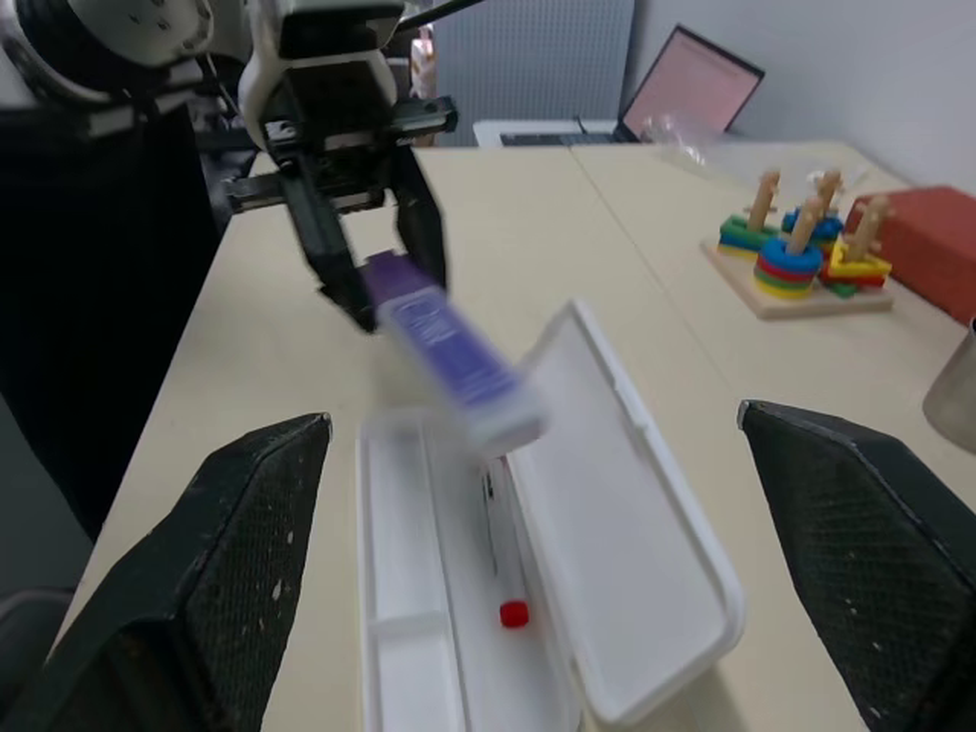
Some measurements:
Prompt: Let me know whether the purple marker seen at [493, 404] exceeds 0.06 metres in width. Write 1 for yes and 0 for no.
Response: 0

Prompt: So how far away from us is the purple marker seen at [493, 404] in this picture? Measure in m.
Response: Approx. 0.192 metres

